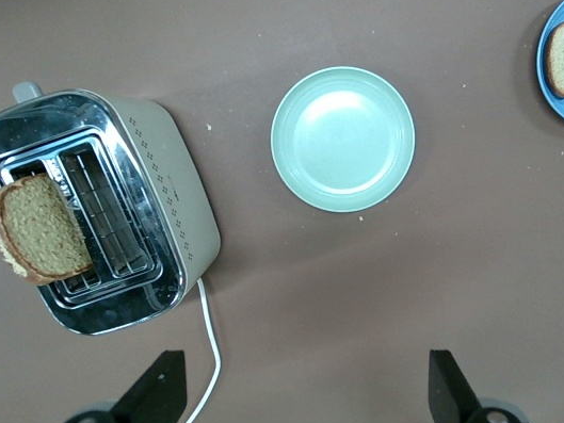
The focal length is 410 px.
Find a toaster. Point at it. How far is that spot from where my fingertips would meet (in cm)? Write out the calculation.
Where the fingertips would meet: pixel (309, 358), depth: about 16.4 cm
Toaster: pixel (114, 152), depth: about 40.8 cm
Ahead = object depth - fingertip depth = 40.8 - 16.4 = 24.4 cm
Right of the fingertips: about -20.9 cm
Down from the fingertips: about -11.2 cm
Distance = sqrt(ahead^2 + right^2 + down^2) = sqrt(24.4^2 + (-20.9)^2 + (-11.2)^2) = 34.0 cm
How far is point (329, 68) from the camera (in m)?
0.553
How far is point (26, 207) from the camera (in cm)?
39.2
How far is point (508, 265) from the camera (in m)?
0.634
